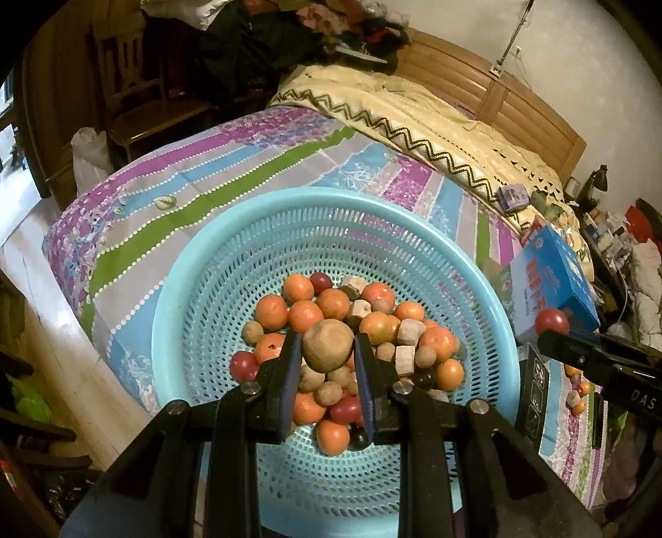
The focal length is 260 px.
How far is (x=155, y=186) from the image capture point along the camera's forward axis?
352 mm

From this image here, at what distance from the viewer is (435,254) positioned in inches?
12.01

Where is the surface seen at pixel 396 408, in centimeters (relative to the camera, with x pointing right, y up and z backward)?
(2.1, -4.2, -7.1)

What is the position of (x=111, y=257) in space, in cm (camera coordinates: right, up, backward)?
(-29.3, 2.5, -24.7)

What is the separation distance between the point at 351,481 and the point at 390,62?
1.89 metres

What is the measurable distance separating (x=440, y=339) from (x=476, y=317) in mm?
65

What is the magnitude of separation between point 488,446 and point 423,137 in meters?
0.82

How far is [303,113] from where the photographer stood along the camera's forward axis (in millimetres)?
694

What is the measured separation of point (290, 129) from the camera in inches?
23.43

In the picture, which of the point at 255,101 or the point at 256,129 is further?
the point at 255,101

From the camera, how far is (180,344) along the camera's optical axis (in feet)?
0.50

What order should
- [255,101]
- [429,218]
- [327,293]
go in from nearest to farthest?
[327,293], [429,218], [255,101]

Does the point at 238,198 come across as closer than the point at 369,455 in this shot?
No

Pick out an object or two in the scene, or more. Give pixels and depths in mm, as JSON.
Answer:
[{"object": "tan round fruit", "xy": [328, 346], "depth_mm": 110}, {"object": "cream quilt", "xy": [413, 120], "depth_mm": 732}, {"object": "blue perforated basket", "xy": [199, 298], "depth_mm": 195}]

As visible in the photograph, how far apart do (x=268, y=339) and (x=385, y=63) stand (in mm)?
1725

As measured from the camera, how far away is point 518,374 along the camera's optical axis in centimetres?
20.0

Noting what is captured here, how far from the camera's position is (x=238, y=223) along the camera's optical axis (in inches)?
9.05

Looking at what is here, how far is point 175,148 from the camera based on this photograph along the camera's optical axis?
44.1 centimetres
